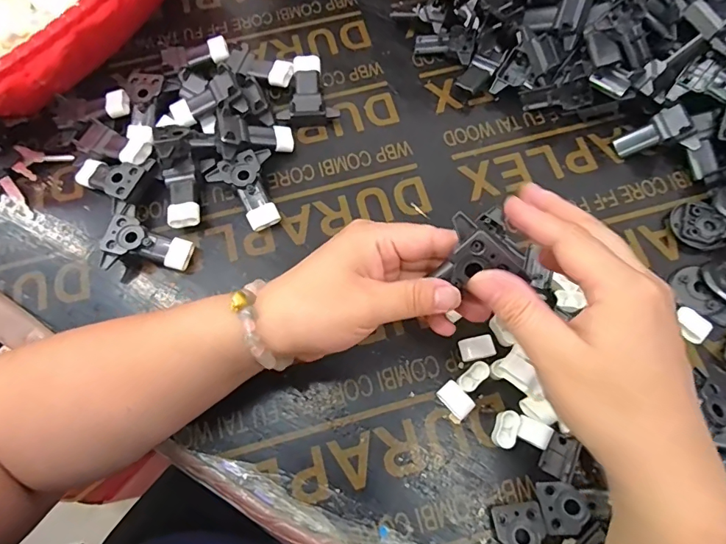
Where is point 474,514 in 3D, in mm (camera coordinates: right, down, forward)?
(78, 172, 314)

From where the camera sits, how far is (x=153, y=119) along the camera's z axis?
41.4 centimetres

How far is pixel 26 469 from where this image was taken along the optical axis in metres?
0.277

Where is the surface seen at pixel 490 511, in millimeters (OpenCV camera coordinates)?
(89, 167, 310)

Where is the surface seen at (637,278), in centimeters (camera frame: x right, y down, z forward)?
(12.5, 0.3, 20.3)

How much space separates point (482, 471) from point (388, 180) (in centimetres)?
25.1

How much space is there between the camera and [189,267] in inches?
14.87

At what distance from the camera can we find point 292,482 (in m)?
0.321

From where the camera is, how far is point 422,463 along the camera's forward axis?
0.326m

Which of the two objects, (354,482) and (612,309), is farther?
(354,482)

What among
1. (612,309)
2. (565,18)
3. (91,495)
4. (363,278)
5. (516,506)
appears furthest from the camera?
(91,495)

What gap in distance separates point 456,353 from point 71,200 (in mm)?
365

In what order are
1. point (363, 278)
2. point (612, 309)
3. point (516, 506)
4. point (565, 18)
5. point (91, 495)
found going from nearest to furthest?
point (612, 309), point (363, 278), point (516, 506), point (565, 18), point (91, 495)

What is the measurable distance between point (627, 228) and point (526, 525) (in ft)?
0.834

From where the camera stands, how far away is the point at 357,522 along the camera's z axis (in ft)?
1.027

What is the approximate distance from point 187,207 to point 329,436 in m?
0.219

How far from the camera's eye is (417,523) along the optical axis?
12.29 inches

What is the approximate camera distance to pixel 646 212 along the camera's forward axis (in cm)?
39.1

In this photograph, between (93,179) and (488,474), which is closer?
(488,474)

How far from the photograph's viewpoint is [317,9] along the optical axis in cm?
47.6

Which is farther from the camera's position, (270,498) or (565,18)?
(565,18)

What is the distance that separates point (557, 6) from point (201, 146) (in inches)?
13.42

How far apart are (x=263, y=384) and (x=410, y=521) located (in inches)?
5.73
